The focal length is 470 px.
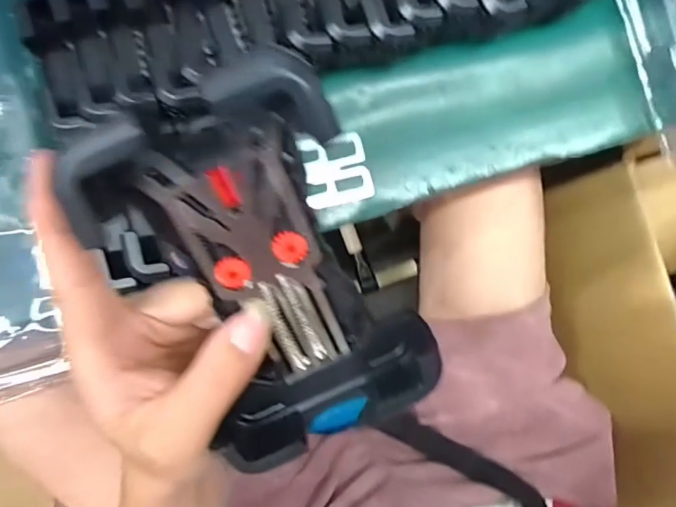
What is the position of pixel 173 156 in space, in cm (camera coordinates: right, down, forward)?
(-5.6, -3.3, 16.0)

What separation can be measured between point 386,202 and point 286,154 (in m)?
0.170

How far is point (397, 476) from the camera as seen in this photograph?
1.489 ft

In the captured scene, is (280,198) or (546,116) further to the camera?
(546,116)

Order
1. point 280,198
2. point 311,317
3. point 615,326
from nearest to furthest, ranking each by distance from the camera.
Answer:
point 280,198 → point 311,317 → point 615,326

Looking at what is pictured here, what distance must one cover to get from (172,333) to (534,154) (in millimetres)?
270

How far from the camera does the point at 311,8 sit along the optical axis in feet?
1.055

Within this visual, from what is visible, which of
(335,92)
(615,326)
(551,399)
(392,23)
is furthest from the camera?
(615,326)

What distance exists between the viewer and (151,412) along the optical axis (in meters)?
0.178

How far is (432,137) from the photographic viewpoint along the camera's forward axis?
0.327m

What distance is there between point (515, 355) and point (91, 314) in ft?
1.157

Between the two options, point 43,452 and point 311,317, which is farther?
point 43,452

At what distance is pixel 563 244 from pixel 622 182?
92 mm

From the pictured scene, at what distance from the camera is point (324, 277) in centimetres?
19.1

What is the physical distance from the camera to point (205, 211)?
0.171 meters

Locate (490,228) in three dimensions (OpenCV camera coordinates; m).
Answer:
(0.123, -0.020, 0.387)

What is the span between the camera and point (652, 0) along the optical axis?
31.8 centimetres

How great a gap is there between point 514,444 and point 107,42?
0.458 m

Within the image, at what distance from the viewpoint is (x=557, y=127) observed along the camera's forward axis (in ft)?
1.107

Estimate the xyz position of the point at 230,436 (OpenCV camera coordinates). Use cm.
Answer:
(-4.5, 7.7, 19.8)

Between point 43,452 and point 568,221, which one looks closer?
point 43,452

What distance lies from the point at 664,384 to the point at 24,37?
662 mm

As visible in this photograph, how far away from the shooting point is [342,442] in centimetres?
50.5
